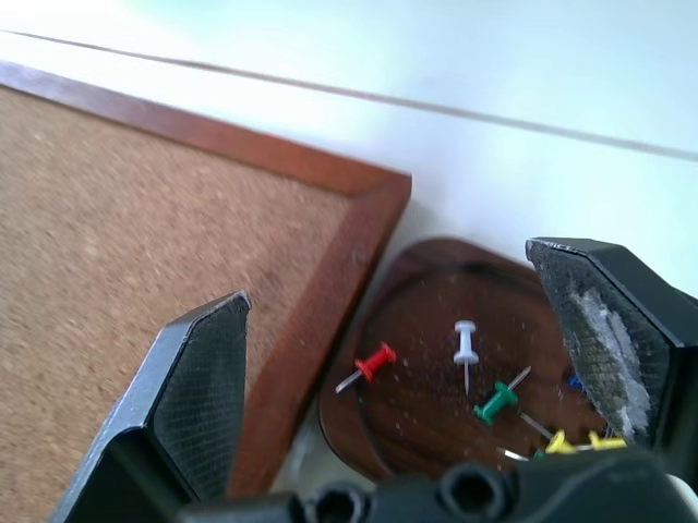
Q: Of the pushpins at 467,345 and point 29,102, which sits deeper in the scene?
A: Point 29,102.
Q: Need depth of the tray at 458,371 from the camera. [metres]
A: Around 0.155 metres.
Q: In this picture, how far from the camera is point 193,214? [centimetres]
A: Around 19.3 centimetres.
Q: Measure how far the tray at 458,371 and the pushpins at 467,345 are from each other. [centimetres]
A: Around 1.0 centimetres.
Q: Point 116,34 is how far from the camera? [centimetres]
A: Around 29.8 centimetres.
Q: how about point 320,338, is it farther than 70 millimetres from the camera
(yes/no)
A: Yes.
